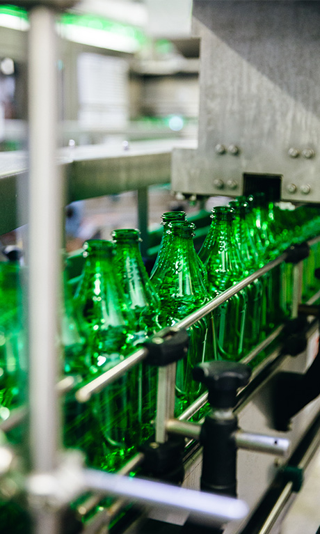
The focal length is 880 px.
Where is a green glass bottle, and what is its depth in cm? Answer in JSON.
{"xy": [99, 356], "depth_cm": 94.0}
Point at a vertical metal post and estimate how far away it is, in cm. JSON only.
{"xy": [165, 399], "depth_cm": 91.2}
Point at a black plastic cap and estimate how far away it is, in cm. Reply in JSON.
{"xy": [222, 381], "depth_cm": 82.4}
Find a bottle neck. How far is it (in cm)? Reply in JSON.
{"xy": [224, 254], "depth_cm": 124.6}
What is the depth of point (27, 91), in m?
0.501
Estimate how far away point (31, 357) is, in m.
0.520
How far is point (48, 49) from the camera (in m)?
0.501
